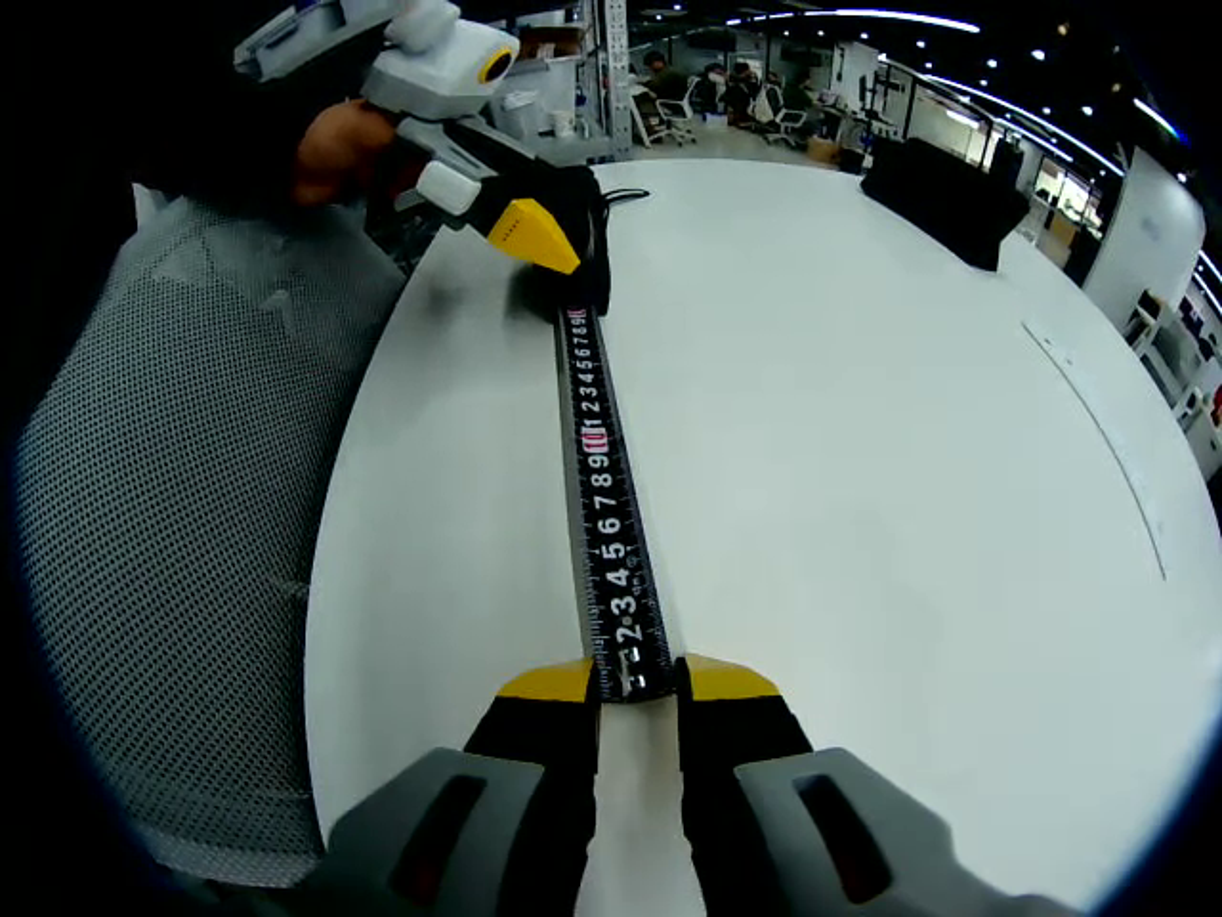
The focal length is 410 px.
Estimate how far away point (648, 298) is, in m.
0.243
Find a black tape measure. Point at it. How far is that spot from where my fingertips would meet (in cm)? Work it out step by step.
Where the fingertips would meet: at (636, 653), depth ≈ 12.5 cm
Black tape measure: at (634, 669), depth ≈ 11.0 cm
Ahead = object depth − fingertip depth = 11.0 − 12.5 = -1.5 cm
Right of the fingertips ≈ -0.1 cm
Down from the fingertips ≈ -0.2 cm
Total distance = √(ahead² + right² + down²) = √((-1.5)² + (-0.1)² + (-0.2)²) = 1.5 cm
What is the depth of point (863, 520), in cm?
15.1
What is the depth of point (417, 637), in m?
0.134
